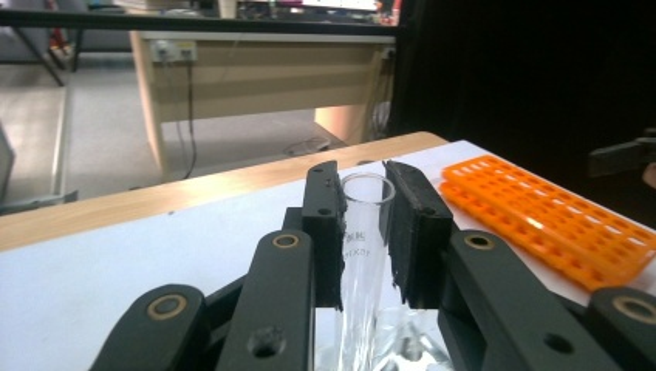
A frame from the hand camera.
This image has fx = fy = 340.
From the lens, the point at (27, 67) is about 10 feet away.
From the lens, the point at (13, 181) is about 5 feet away.
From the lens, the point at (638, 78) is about 3 feet away.
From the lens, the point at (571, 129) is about 3 feet away.
